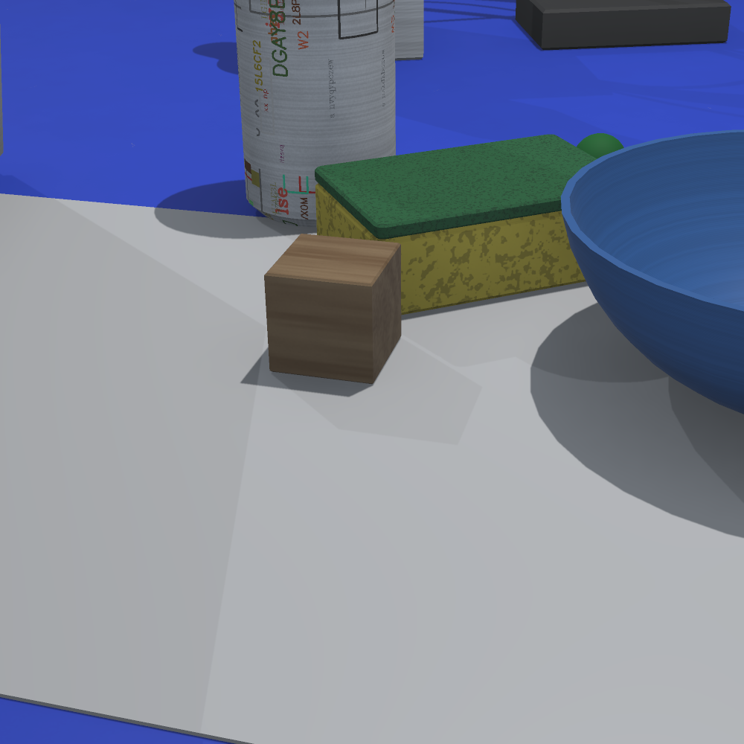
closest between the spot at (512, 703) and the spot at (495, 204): The spot at (512, 703).
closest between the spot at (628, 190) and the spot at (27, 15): The spot at (628, 190).
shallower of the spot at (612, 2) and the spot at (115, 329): The spot at (115, 329).
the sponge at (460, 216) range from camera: 48 cm.
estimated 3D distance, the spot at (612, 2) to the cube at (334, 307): 52 cm.
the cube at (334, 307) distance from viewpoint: 43 cm.
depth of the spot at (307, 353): 44 cm.
